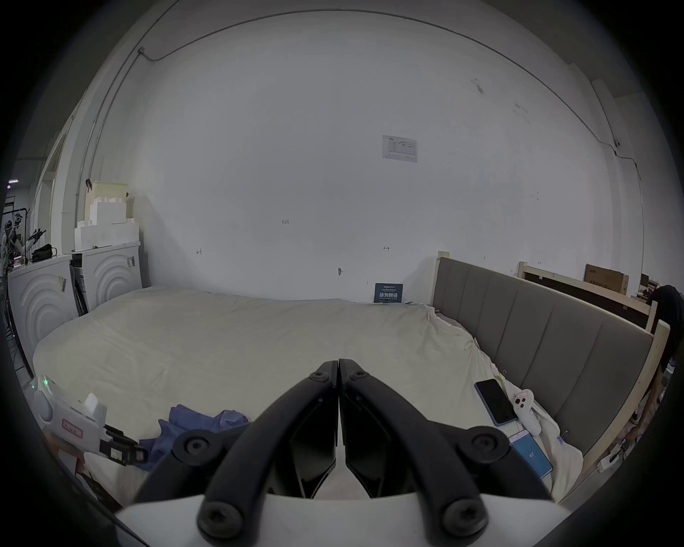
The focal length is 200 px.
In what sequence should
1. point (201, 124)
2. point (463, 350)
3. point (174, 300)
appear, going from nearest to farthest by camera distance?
point (463, 350), point (174, 300), point (201, 124)

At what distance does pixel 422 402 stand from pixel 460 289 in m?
0.592

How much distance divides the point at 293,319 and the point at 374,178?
0.898 meters

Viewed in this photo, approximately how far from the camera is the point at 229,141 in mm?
1027

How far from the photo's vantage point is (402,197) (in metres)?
1.122

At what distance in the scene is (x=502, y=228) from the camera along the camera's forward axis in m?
1.150

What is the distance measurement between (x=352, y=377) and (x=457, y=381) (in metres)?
0.575

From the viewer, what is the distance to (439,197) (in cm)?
111.9

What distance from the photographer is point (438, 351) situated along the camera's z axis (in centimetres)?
63.1

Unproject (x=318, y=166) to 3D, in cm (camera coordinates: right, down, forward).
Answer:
(-14.1, -63.7, 108.2)

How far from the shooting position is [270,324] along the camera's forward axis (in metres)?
0.809

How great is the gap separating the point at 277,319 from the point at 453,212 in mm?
1201

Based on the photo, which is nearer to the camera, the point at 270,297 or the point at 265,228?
the point at 265,228

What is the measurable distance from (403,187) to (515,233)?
3.206ft

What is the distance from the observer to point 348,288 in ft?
4.012

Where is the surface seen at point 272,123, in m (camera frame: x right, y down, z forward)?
(-0.445, -0.967, 1.012)

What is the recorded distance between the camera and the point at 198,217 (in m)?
1.127

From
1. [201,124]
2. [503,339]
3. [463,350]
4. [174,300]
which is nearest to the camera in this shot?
[503,339]

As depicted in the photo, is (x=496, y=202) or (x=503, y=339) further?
(x=496, y=202)

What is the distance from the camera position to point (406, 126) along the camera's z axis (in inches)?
40.36

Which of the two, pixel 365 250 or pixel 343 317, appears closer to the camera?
pixel 343 317

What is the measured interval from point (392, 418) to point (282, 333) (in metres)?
0.761

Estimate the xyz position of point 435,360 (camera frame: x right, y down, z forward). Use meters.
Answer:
(0.309, 0.286, 0.585)
